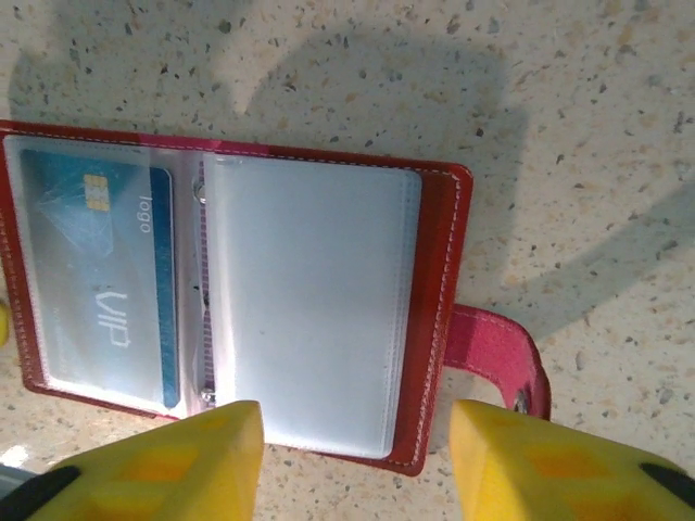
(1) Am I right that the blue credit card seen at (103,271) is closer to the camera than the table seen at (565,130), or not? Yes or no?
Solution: no
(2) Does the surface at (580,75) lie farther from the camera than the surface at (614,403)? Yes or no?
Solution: no
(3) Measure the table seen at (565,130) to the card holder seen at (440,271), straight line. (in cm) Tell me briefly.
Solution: Straight line: 4.9 cm.
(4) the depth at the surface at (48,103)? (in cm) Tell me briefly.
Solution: Looks like 13.6 cm.
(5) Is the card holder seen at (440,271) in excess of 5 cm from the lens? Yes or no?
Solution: yes
